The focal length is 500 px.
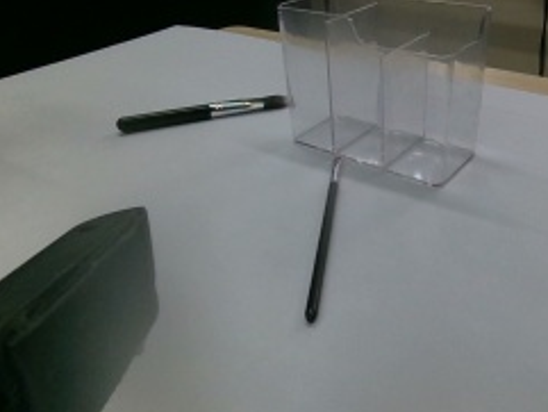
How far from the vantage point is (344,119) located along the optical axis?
1.072 ft

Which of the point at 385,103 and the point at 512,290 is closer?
the point at 512,290

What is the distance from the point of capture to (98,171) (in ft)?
1.223

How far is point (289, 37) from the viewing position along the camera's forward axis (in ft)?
1.070

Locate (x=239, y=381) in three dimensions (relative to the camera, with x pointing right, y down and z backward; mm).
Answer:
(-13, 71, -208)

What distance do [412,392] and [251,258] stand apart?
0.374 feet

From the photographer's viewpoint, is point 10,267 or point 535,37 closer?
point 10,267

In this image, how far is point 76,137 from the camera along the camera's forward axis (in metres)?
0.427

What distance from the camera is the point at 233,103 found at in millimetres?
429

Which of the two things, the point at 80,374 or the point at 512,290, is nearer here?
the point at 80,374

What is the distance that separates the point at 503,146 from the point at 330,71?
13.6 cm

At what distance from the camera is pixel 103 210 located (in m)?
0.331

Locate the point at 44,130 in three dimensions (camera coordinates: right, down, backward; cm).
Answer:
(-19.0, -6.4, -44.5)

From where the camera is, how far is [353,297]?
0.777 ft

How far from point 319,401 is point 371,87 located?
18.6 cm

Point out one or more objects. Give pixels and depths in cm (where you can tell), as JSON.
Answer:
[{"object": "thin black brush", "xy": [324, 237], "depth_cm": 27.0}, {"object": "thick black makeup brush", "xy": [198, 117], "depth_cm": 42.4}, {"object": "clear plastic organizer box", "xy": [385, 78]}]

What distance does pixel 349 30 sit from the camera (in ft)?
0.950

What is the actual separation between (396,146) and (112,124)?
0.836 feet
